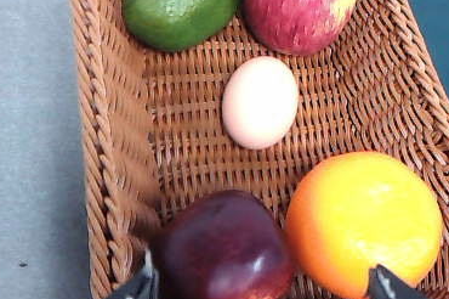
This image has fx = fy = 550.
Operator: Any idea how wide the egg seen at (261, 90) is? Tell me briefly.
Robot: About 0.043 m, judging by the image.
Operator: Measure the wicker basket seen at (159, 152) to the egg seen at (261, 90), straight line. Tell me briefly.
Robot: approx 0.070 m
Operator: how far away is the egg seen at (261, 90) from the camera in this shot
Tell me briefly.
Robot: It's roughly 0.308 m from the lens.
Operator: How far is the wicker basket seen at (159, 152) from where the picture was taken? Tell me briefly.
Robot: Roughly 0.320 m.
